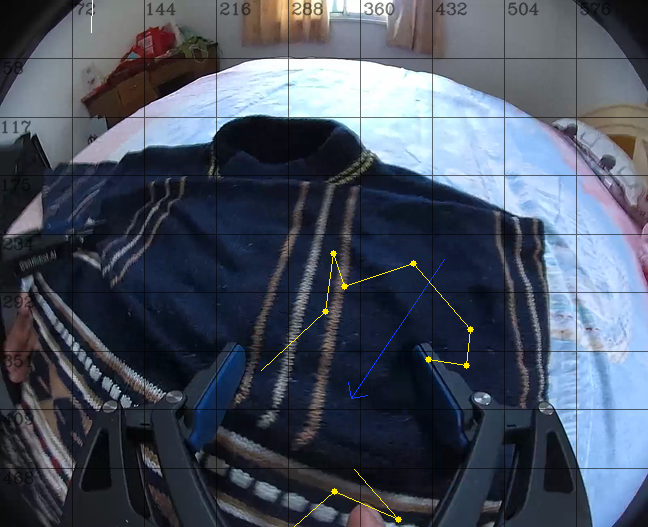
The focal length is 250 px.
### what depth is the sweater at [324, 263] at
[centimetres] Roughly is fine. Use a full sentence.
In this image, the depth of the sweater at [324, 263] is roughly 14 centimetres.

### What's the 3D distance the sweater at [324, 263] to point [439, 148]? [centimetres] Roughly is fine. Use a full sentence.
A string stretched from the sweater at [324, 263] to point [439, 148] would measure 23 centimetres.

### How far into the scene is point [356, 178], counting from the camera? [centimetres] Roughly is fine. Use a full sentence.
Point [356, 178] lies at roughly 18 centimetres from the camera.

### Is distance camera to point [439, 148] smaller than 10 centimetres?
no

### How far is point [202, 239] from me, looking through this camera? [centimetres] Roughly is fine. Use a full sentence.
Point [202, 239] has a depth from the camera of 15 centimetres.

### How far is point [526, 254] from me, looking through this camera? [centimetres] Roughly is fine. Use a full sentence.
The camera's distance to point [526, 254] comes out to 13 centimetres.

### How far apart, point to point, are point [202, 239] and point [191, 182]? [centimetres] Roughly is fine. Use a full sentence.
The segment joining point [202, 239] and point [191, 182] has a length of 7 centimetres.

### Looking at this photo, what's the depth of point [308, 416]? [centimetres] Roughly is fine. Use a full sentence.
The image puts point [308, 416] at a depth of 9 centimetres.

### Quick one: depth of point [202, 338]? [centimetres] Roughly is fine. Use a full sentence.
Point [202, 338] lies at roughly 11 centimetres from the camera.

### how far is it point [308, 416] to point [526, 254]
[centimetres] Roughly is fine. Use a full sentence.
Taking depth into account, point [308, 416] and point [526, 254] are 17 centimetres apart.

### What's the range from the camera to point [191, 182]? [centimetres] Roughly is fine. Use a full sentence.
From where the picture was taken, point [191, 182] is about 18 centimetres away.

